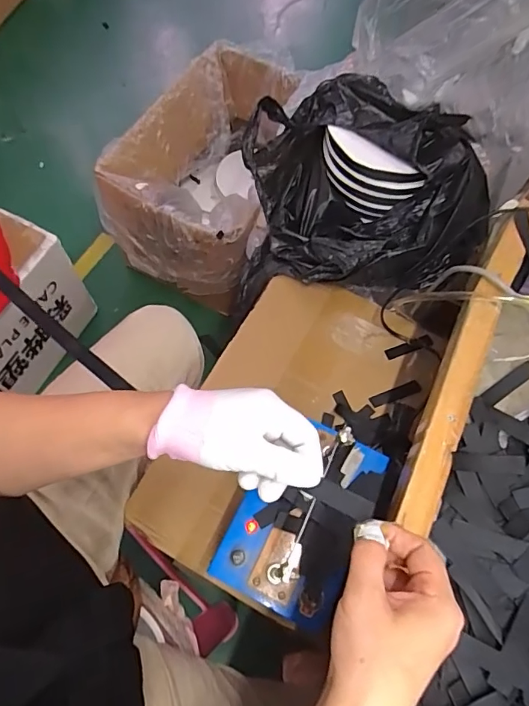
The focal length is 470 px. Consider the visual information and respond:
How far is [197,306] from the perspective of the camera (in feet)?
3.99

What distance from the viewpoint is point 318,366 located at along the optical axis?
0.65 m

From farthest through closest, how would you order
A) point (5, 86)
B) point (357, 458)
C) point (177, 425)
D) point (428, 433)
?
point (5, 86), point (357, 458), point (428, 433), point (177, 425)

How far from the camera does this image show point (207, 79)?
1.12 metres

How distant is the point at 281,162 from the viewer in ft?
2.62

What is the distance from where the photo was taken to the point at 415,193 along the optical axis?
0.70 metres

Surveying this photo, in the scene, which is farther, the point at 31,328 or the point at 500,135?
the point at 31,328

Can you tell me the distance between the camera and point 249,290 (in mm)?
743

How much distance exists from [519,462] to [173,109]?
1036 millimetres

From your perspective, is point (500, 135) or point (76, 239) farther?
point (76, 239)

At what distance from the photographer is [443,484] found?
390mm

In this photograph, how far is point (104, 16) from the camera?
162.0cm

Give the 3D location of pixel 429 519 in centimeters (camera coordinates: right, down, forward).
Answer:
(13.3, 13.4, 38.2)

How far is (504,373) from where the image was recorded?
0.46m

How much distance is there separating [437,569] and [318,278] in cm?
45.5

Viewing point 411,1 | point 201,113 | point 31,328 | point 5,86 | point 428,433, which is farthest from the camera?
point 5,86

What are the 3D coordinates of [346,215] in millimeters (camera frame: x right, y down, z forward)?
(126, -211, 729)

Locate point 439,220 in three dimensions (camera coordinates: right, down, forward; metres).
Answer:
(0.235, -0.179, 0.640)

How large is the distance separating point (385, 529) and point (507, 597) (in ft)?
0.45

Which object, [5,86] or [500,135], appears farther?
[5,86]

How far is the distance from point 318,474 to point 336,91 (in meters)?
0.61

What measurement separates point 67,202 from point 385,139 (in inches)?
45.63

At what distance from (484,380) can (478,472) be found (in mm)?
89
